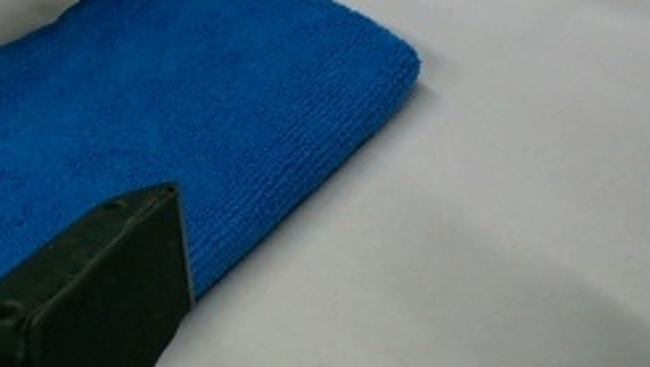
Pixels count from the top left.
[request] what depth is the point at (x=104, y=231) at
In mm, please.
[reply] That's 79 millimetres.
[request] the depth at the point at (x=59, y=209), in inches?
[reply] Depth: 7.8 inches.
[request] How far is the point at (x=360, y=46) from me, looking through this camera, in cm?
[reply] About 19.0 centimetres from the camera.
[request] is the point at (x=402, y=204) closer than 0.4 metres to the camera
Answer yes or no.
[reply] Yes.
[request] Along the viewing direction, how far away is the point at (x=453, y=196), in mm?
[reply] It's roughly 161 millimetres from the lens.
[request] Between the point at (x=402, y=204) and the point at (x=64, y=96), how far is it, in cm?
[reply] It comes to 14.4 centimetres.
